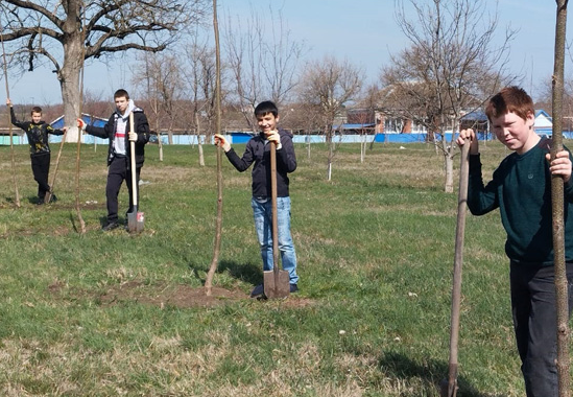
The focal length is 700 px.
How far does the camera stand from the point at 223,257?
792 centimetres

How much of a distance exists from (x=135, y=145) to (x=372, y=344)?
5.65 metres

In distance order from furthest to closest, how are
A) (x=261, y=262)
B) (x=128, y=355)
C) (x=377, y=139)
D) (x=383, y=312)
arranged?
1. (x=377, y=139)
2. (x=261, y=262)
3. (x=383, y=312)
4. (x=128, y=355)

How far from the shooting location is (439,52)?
57.1ft

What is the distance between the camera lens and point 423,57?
18.9 meters

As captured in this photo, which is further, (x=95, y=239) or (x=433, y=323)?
(x=95, y=239)

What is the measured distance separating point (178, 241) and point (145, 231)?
1081mm

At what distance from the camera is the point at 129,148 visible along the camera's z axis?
384 inches

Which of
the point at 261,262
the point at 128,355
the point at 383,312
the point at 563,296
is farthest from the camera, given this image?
the point at 261,262

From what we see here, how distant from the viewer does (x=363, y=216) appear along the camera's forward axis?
1167cm

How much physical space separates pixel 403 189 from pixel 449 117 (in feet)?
7.23

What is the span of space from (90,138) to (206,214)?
217 ft

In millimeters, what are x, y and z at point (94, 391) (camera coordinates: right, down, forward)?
(-1108, 1111, 4065)

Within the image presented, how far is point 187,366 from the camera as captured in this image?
14.6 feet

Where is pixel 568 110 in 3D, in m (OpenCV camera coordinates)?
(16.49, -5.16, 40.92)

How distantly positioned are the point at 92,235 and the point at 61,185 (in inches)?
363

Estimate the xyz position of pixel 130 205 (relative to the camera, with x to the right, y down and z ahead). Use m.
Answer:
(-2.19, 0.10, 9.91)

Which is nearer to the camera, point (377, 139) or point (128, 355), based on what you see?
point (128, 355)

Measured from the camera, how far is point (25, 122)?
1289 centimetres

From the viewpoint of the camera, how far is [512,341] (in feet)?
16.0

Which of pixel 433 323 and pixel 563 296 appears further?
pixel 433 323

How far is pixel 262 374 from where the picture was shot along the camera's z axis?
432 cm

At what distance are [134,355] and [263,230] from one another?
82.7 inches
